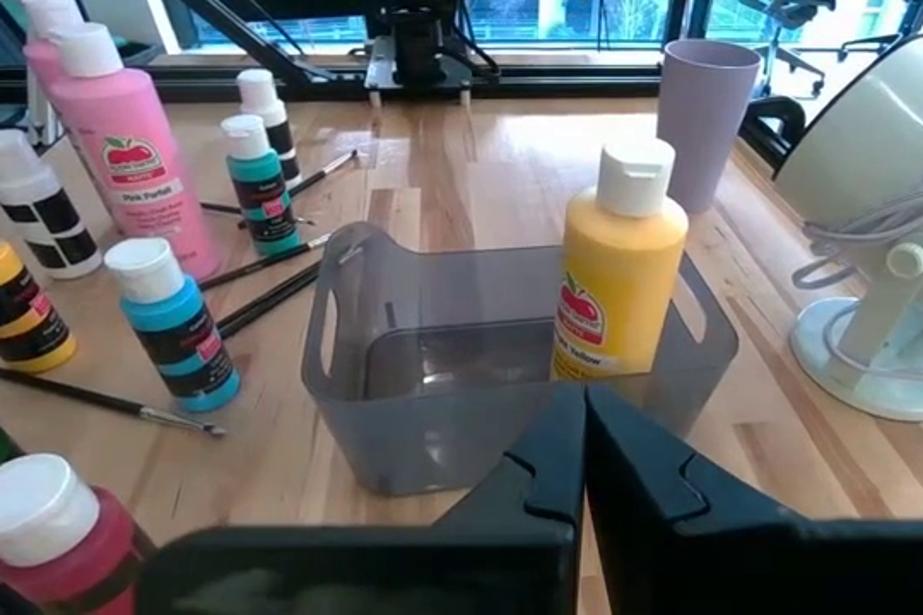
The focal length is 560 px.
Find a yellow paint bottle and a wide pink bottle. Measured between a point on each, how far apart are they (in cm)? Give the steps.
Yellow paint bottle: at (23, 330), depth ≈ 30.7 cm
Wide pink bottle: at (106, 101), depth ≈ 30.9 cm
Offset across the image ≈ 13.7 cm
Depth offset = 30.9 − 30.7 = 0.2 cm
Straight-line distance = √(offset across the image² + depth offset²) = √(13.7² + 0.2²) = 13.7 cm
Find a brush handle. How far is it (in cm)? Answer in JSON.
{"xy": [60, 390], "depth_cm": 31.3}
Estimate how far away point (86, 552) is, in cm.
17.4
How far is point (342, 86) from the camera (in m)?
0.660
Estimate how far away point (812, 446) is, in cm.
31.3
